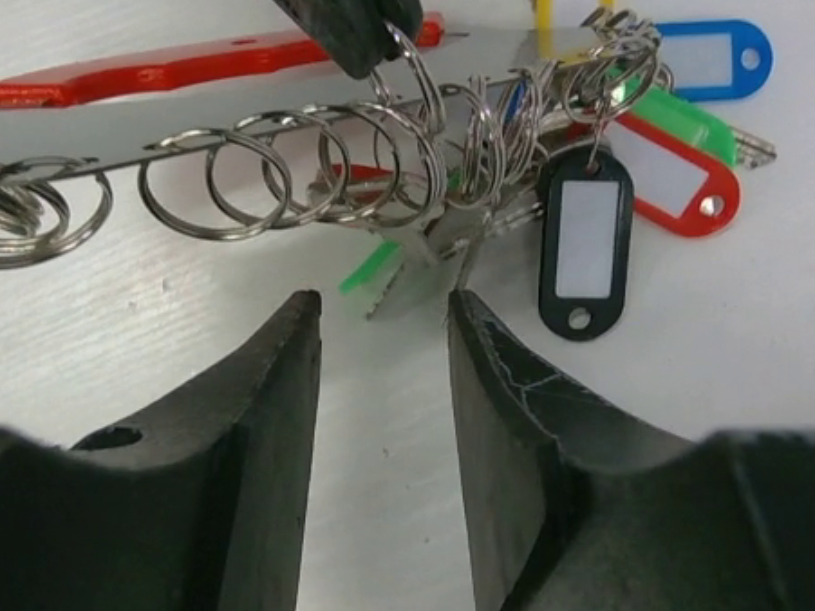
the black tag left/right from fingers (cm) ... right by 5.0
fingertips to the black tag along approach axis (cm) ... 3.1
